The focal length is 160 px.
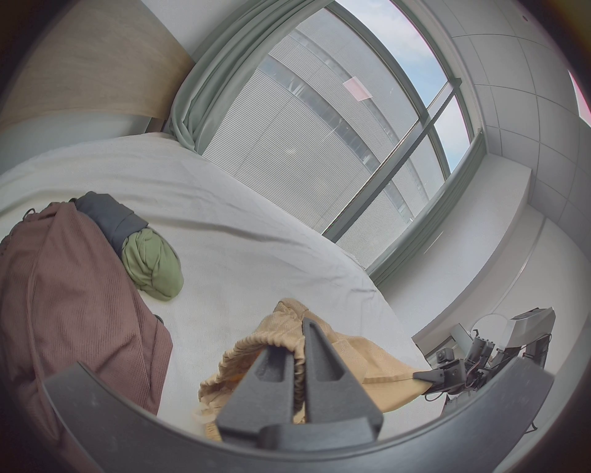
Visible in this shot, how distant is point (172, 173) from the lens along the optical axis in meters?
0.489

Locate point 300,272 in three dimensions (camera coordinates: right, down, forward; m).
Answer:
(0.021, 0.133, 0.594)

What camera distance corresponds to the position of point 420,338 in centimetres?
130.8

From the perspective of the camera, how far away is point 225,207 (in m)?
0.580

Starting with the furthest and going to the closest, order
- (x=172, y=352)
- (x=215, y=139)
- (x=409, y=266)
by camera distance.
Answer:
(x=409, y=266), (x=215, y=139), (x=172, y=352)

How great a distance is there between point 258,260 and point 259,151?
0.932 metres

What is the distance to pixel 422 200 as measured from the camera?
1.539 m

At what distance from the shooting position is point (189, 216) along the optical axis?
15.42 inches

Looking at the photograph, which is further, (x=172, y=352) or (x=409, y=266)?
(x=409, y=266)

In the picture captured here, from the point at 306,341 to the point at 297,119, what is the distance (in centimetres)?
130.8

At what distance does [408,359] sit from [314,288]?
2.019 ft

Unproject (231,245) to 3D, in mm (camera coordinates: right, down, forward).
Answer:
(-181, 26, 438)

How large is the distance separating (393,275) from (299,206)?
5.023 feet

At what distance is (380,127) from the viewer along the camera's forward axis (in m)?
1.148

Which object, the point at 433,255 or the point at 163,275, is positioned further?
the point at 433,255

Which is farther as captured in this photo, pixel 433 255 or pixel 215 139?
pixel 433 255

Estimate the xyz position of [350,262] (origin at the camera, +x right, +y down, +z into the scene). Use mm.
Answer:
(470, 220, 1310)

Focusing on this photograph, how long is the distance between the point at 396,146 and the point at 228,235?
5.527 ft

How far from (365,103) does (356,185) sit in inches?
29.06

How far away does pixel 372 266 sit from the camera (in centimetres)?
177.0

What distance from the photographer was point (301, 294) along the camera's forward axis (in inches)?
18.85

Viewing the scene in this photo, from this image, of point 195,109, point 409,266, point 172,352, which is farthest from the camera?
point 409,266

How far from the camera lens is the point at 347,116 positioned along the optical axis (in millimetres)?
1058
